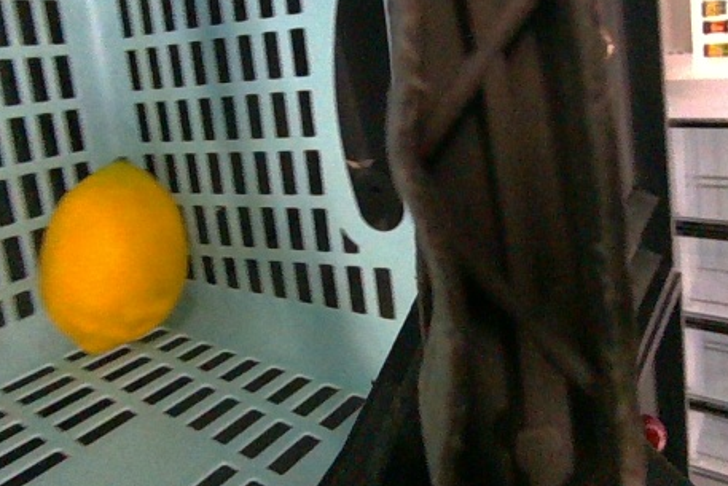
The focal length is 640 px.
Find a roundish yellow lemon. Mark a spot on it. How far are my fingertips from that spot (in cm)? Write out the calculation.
Where the fingertips would meet: at (459, 308), depth ~ 10.2 cm
Roundish yellow lemon: at (115, 246), depth ~ 29.8 cm
Forward = object depth - fingertip depth = 29.8 - 10.2 = 19.6 cm
Right of the fingertips ~ -14.5 cm
Down from the fingertips ~ 1.2 cm
Total distance = sqrt(forward**2 + right**2 + down**2) = sqrt(19.6**2 + (-14.5)**2 + 1.2**2) = 24.4 cm
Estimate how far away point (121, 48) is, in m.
0.312
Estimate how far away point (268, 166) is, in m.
0.285
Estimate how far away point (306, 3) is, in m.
0.256
